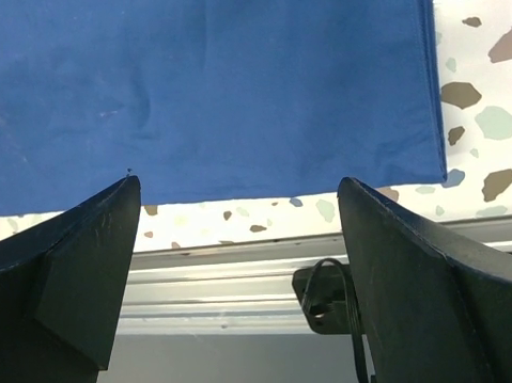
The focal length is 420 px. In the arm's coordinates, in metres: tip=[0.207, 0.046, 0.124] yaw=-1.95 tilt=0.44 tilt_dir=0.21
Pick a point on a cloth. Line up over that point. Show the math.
Cloth: pixel (208, 34)
Spot straight below the gripper: (287, 76)
Gap right in the image ≈ -0.047 m
Gap up in the image ≈ 0.020 m
Image right, in the arm's axes = (cos(yaw), sin(yaw)) = (cos(-1.95), sin(-1.95)) = (-0.370, -0.929)
Image up, in the arm's axes = (-sin(yaw), cos(yaw)) = (0.929, -0.370)
Move = gap right × image right + gap up × image up = -0.047 × (-0.370, -0.929) + 0.020 × (0.929, -0.370) = (0.036, 0.036) m
New position = tip + move = (0.207, 0.046) + (0.036, 0.036) = (0.243, 0.082) m
Length of the move = √(0.036² + 0.036²) = 0.051 m
Lined up already (within 0.02 m)? 0.051 ≥ 0.02, so no
